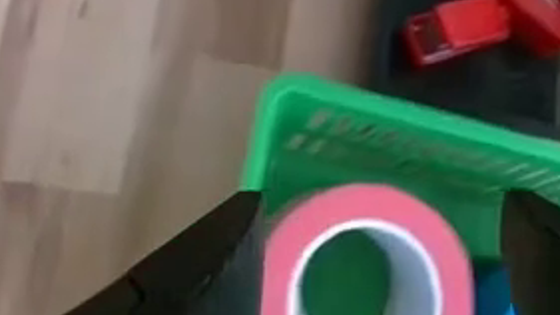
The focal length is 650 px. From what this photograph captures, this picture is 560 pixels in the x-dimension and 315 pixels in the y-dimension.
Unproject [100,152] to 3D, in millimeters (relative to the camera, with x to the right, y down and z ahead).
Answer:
(-55, -2, 205)

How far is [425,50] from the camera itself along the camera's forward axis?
0.712 ft

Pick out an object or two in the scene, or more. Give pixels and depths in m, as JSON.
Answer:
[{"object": "green basket", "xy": [481, 176], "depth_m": 0.206}]

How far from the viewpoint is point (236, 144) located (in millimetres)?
215

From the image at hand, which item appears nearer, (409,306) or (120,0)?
(409,306)

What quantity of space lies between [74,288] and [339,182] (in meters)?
0.089

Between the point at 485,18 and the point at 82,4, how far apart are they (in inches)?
5.28

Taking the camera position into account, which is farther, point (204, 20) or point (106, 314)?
point (204, 20)

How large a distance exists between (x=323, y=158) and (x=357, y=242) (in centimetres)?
3.0

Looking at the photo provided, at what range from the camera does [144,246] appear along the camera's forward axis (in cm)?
20.6

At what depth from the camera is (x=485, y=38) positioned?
21.6 cm

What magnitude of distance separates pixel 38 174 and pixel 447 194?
0.441ft

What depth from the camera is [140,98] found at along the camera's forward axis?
0.209 metres

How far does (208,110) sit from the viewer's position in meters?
0.214

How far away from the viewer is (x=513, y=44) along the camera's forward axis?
0.239 m

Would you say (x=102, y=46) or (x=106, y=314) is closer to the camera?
(x=106, y=314)

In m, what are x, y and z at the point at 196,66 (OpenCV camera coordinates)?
(-0.027, -0.030, 0.214)

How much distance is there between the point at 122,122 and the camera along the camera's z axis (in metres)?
0.207
